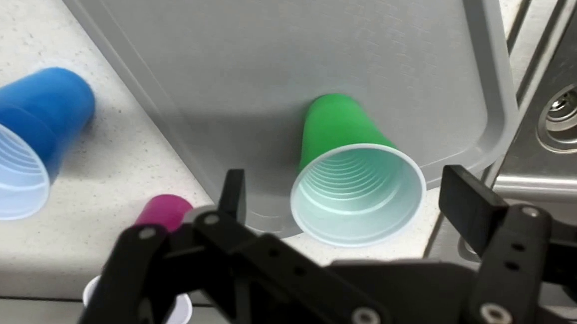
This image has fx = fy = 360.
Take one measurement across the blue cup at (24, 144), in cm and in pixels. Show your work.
Actual size ≈ 11.3 cm
Edge pixels: (24, 77), (24, 218)
Apparent size = 218 - 77 = 141 px
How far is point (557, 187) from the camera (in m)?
0.540
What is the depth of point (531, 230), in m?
0.099
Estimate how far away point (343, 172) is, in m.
0.320
